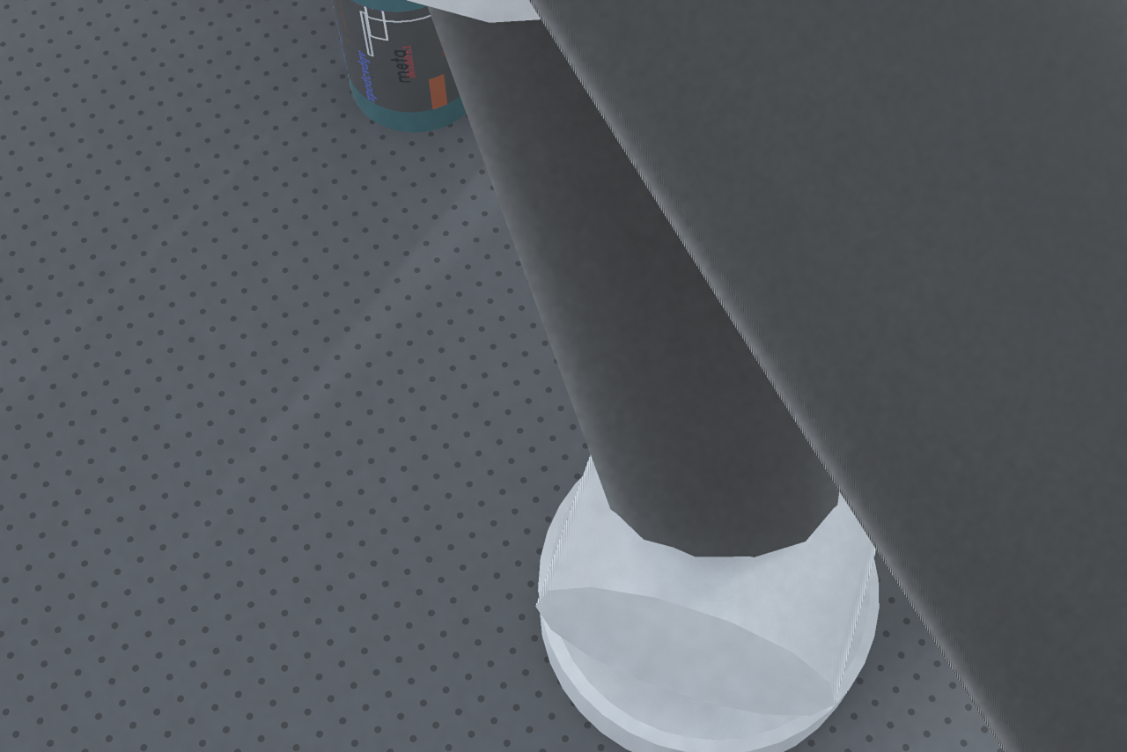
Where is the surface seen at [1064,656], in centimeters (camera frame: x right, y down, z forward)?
(4.8, 2.7, 14.7)

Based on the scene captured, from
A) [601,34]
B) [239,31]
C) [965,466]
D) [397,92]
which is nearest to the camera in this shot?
[965,466]

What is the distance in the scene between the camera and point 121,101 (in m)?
0.67

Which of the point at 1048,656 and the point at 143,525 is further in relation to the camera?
the point at 143,525

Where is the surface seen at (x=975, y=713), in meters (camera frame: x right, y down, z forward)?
(0.149, 0.122, 0.551)

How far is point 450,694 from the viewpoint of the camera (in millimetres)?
554

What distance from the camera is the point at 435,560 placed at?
0.58 meters

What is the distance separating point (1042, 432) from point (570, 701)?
0.43 m

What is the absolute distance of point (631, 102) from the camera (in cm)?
16.9

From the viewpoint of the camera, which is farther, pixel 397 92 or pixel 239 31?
pixel 239 31

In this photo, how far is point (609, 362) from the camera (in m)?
0.33

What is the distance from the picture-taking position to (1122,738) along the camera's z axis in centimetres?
14.5

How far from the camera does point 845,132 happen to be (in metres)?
0.15

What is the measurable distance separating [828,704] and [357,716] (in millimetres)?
187

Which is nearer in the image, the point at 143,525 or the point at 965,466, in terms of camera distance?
the point at 965,466

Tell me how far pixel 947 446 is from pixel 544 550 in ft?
1.32

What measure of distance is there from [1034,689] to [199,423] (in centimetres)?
48.7

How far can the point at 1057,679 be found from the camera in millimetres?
149

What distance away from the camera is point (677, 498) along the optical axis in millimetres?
383

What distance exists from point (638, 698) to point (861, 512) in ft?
1.18

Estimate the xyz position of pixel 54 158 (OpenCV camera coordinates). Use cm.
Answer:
(-21.8, -9.3, 65.4)

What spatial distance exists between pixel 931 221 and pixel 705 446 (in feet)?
0.70

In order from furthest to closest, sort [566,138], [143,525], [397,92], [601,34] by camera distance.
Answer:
[397,92]
[143,525]
[566,138]
[601,34]
